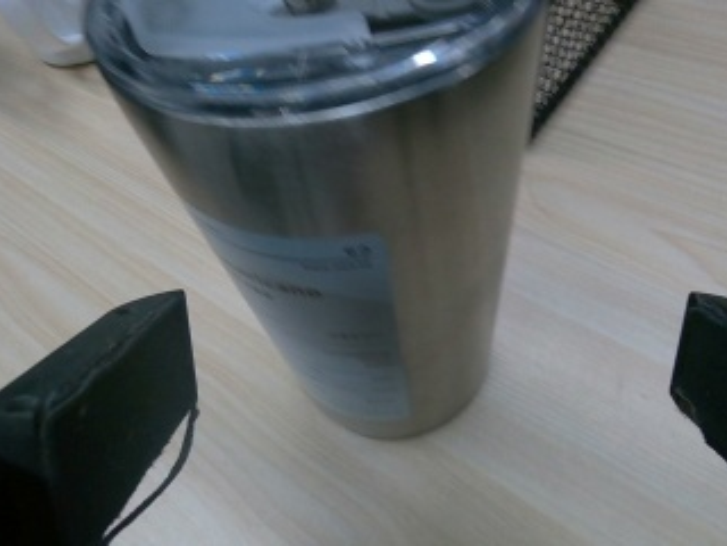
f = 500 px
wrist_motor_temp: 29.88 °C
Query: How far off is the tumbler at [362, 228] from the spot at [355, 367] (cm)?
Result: 6.2 cm
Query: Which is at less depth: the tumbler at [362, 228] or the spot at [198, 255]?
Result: the tumbler at [362, 228]
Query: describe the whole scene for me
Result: A brushed steel tumbler with a clear lid and a pale blue label stands on a light wood-grain surface, between two black gripper fingers. Part of a black mesh-textured item shows behind it at the upper right, and a white object is cut off at the upper left. The image is a bit blurry, so the label text is hard to read.
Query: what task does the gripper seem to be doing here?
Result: Probably lining up to grasp a tumbler
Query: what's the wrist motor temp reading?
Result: The wrist motor temperature reads 29.88 °C.
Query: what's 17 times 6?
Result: 102
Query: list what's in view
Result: Steel tumbler with clear lid, pale label, wood-look surface, black gripper fingers, black mesh item, white object
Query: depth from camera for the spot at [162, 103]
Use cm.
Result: 8.0 cm
